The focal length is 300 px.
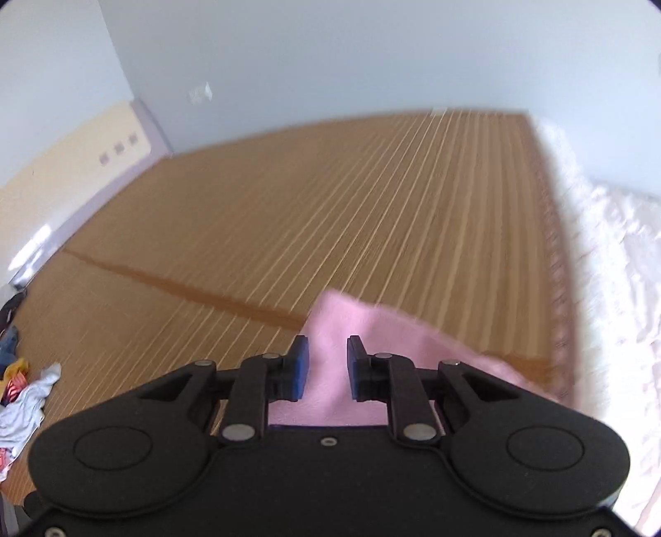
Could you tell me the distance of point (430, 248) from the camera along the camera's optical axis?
1.356 feet

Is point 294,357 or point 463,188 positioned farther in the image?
point 463,188

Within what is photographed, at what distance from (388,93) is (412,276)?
2.515 ft

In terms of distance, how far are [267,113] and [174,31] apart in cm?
61.0

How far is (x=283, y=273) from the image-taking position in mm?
460

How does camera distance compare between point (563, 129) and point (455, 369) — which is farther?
point (563, 129)

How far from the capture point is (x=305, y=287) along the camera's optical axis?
425mm

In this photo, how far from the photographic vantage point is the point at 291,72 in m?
0.94

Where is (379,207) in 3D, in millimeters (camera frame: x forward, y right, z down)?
(522, 92, -103)

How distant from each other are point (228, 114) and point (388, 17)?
2.564 ft

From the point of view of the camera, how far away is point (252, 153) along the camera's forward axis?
3.253ft

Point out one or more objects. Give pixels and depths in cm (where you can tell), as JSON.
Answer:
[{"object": "wall socket", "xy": [200, 93], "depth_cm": 111.8}, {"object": "cream headboard", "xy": [70, 161]}]

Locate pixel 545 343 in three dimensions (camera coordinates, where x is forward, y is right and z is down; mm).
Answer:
(255, 230, 80)

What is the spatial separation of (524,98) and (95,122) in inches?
72.61

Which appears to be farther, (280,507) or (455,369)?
(455,369)

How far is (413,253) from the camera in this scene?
0.41 metres

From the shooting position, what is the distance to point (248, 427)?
5.7 centimetres

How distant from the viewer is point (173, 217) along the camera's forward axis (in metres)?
0.77
